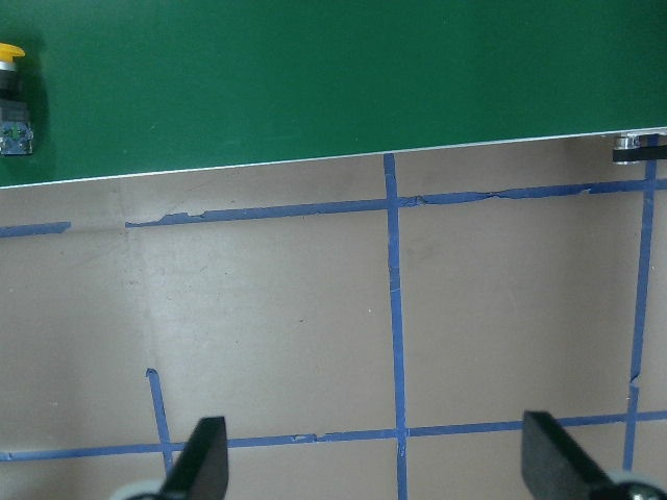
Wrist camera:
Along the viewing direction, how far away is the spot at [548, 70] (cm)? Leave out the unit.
35.3
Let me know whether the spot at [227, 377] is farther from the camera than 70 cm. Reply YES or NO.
NO
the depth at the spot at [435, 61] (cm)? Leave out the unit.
35.2
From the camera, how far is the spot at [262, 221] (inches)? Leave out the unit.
17.8
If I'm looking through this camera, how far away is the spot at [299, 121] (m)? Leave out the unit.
0.360
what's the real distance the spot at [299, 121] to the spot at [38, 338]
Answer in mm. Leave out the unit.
343
